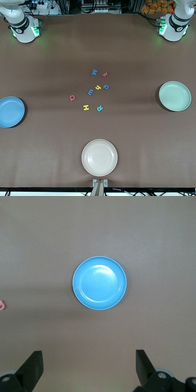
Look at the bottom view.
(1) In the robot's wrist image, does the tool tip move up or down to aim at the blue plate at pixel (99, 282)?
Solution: up
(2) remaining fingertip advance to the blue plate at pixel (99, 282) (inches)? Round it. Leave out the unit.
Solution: 17
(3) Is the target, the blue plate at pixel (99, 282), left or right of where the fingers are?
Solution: right
